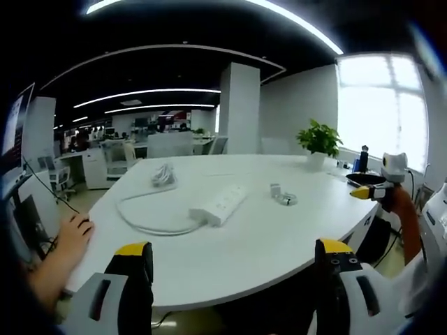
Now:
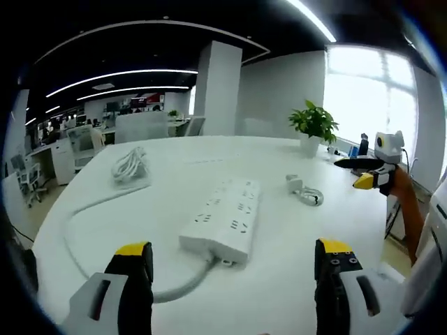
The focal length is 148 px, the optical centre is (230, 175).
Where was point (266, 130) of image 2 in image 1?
[284, 147]
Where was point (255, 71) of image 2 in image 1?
[274, 90]
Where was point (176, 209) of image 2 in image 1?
[196, 203]
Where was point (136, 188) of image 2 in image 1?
[167, 190]
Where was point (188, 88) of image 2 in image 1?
[214, 106]
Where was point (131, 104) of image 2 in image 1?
[159, 120]
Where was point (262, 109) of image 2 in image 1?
[283, 128]
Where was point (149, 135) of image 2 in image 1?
[176, 151]
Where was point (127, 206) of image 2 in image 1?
[160, 200]
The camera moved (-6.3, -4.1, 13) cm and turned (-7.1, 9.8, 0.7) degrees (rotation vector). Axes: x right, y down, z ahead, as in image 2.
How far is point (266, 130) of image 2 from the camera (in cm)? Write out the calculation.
Match in image 1: (284, 147)
Lens distortion: small
Without the rotation = (284, 147) rotated by (7.1, -9.8, -0.7) degrees = (257, 129)
Parallax in x = 257 - 266 = -9 px, too small to triangulate
Depth by eye ≈ 183.4 cm
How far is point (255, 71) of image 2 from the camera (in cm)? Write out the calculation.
Match in image 1: (274, 90)
Lens distortion: too large to triangulate
Depth by eye ≈ 301.2 cm
